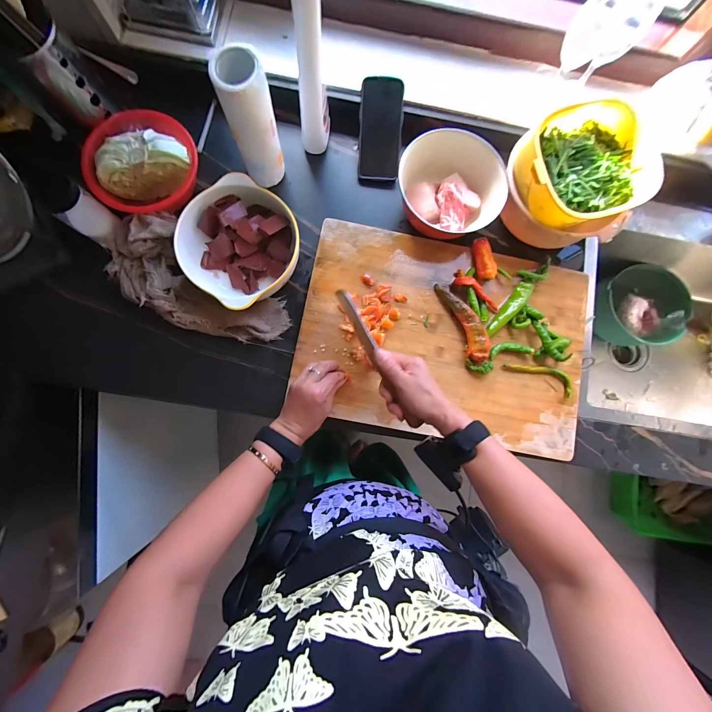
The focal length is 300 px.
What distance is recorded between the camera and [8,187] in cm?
42.8

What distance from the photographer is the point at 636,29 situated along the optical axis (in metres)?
0.451

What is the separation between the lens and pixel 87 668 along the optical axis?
0.212 metres

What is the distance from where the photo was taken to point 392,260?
530 mm

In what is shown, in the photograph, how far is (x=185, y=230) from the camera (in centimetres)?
47.3

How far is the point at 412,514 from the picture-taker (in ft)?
1.292

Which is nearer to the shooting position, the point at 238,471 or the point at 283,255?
the point at 238,471

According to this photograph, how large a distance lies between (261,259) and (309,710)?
0.511m

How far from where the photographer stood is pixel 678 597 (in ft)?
3.783

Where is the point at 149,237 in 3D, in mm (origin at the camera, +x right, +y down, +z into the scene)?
(-326, -188, 477)

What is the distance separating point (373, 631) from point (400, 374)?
252 mm

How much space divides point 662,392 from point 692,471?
308 mm

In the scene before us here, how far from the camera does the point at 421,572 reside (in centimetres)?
27.6

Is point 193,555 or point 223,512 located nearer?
point 193,555

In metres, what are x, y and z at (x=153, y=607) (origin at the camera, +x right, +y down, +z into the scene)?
(-0.171, 0.213, 0.255)

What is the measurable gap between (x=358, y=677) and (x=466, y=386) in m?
0.415

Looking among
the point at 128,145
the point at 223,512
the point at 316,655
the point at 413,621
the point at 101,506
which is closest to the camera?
the point at 316,655

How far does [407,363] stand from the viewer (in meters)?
0.409

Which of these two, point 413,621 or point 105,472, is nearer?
point 413,621

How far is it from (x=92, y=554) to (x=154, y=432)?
0.726ft

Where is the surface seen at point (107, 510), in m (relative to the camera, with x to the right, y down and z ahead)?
(-0.465, 0.289, 0.565)

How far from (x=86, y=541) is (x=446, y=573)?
2.069ft

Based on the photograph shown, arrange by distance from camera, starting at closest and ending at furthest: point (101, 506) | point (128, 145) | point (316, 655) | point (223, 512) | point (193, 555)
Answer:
1. point (316, 655)
2. point (193, 555)
3. point (223, 512)
4. point (128, 145)
5. point (101, 506)
